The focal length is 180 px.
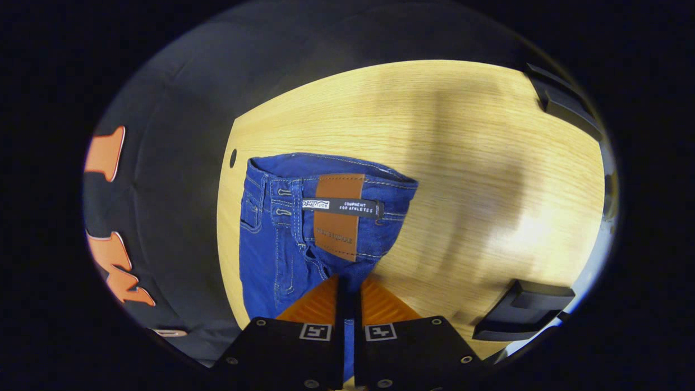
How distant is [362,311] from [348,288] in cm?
3.7

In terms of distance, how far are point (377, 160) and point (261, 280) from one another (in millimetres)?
265

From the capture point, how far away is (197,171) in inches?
15.67

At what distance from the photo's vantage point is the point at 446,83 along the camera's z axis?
0.10m

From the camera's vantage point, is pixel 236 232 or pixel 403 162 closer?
pixel 403 162

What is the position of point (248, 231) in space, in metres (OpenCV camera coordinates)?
(-0.166, 0.067, 0.262)

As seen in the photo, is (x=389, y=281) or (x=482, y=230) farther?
(x=389, y=281)

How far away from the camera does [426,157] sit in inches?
4.50

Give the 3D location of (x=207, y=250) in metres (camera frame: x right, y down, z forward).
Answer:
(-0.483, 0.210, 0.453)

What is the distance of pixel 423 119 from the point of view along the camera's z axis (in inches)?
4.56

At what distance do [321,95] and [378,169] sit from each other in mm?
147

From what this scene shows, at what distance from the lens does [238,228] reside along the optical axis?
1.064 ft

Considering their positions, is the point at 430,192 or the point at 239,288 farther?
the point at 239,288

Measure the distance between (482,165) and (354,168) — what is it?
0.320 ft

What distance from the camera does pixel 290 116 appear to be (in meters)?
0.23

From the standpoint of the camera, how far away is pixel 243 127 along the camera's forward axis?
375mm

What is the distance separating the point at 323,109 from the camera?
0.19m
